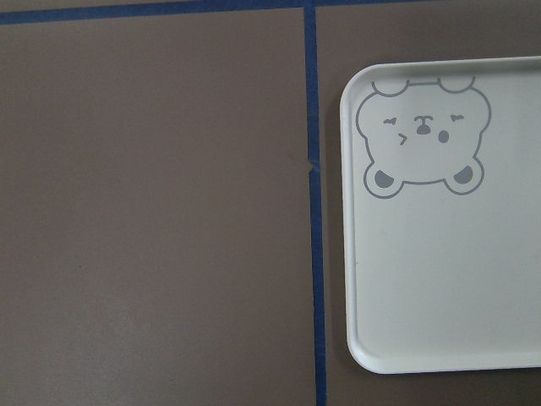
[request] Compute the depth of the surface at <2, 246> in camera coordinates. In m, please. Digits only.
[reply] 0.355
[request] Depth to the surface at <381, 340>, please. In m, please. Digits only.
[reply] 0.354
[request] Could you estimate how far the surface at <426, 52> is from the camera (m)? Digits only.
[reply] 0.327
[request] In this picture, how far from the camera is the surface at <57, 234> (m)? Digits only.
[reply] 0.353
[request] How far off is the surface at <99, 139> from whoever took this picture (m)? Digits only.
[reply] 0.342
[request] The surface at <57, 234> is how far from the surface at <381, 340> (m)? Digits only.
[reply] 0.307
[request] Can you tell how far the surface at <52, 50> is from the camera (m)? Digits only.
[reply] 0.334
